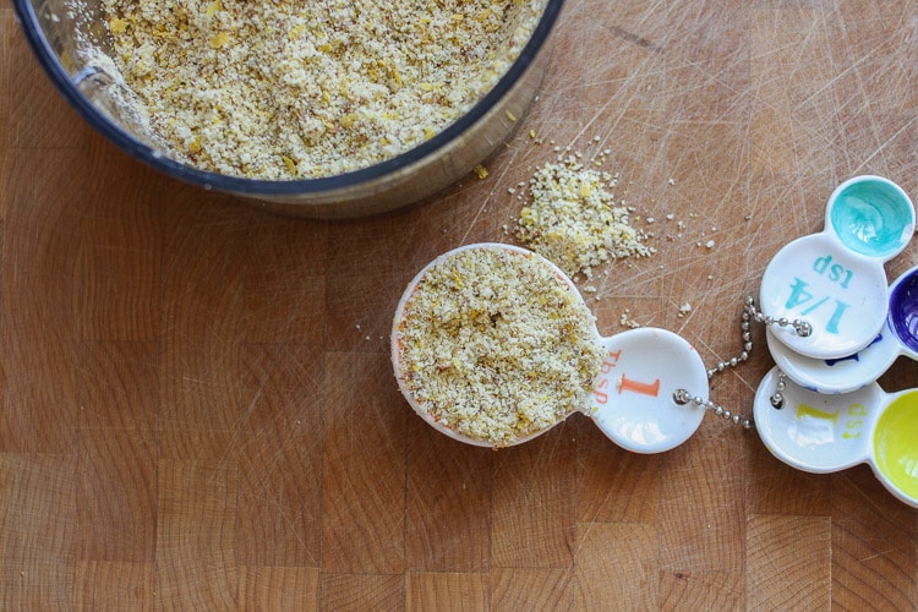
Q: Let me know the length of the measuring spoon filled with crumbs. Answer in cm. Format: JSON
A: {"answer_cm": 8.7}
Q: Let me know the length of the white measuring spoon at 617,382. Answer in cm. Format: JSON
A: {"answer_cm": 7.7}
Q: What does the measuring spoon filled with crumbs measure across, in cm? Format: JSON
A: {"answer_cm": 4.3}
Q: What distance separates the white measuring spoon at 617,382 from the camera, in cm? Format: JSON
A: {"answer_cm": 31.2}
